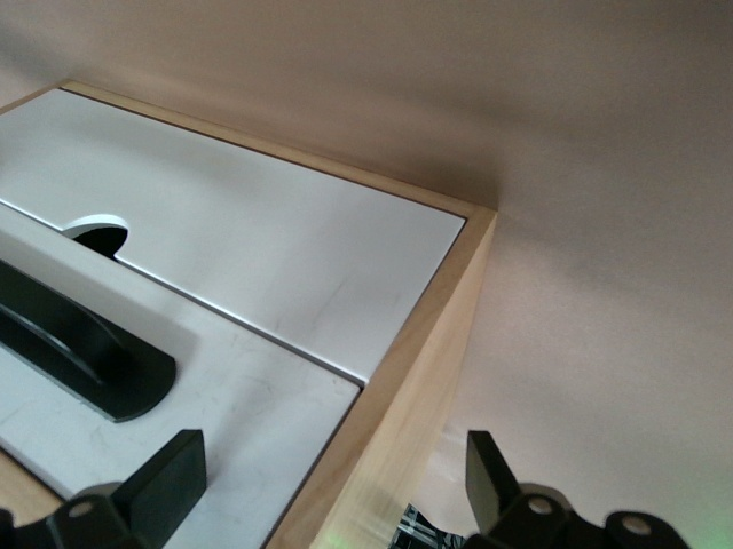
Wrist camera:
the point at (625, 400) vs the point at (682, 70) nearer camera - the point at (682, 70)
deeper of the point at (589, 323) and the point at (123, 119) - the point at (123, 119)
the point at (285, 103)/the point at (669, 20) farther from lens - the point at (285, 103)
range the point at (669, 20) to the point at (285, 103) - 0.168 m
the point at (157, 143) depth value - 0.260 m
